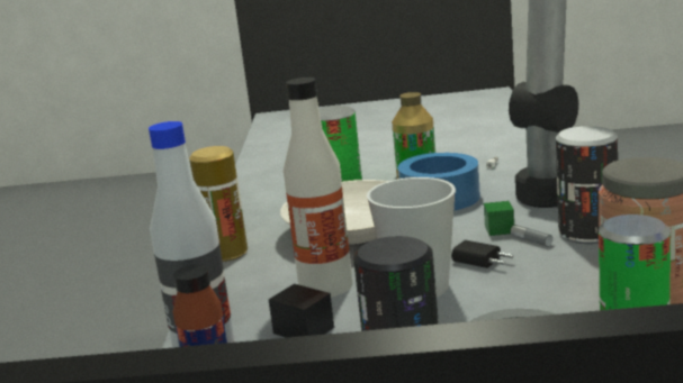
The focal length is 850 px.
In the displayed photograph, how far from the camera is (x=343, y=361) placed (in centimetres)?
32.0

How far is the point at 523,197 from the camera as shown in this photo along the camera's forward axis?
1.09m

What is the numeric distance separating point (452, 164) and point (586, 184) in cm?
26.1

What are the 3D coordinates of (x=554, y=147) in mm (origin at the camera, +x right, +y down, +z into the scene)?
(266, -55, 1068)

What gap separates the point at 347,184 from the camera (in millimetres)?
1142

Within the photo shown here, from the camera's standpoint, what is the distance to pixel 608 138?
3.043 feet

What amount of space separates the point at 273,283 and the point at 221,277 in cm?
18.1

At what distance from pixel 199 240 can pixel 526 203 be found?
0.50 metres

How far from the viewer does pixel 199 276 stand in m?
0.72

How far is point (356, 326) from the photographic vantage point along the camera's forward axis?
84.0 centimetres

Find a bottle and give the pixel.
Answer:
[315,197]

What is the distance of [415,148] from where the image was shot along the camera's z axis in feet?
3.97

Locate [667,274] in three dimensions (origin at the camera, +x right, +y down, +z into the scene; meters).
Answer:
(0.252, 0.064, 0.665)

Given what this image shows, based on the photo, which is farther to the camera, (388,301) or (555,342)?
(388,301)

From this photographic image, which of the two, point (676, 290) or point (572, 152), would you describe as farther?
point (572, 152)

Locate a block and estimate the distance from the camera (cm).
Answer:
(300,311), 80.5 cm

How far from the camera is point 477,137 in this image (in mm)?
1404

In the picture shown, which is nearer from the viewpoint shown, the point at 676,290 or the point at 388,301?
the point at 388,301

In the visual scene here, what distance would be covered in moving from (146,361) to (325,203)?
545mm

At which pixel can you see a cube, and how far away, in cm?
(499, 218), 100.8 cm
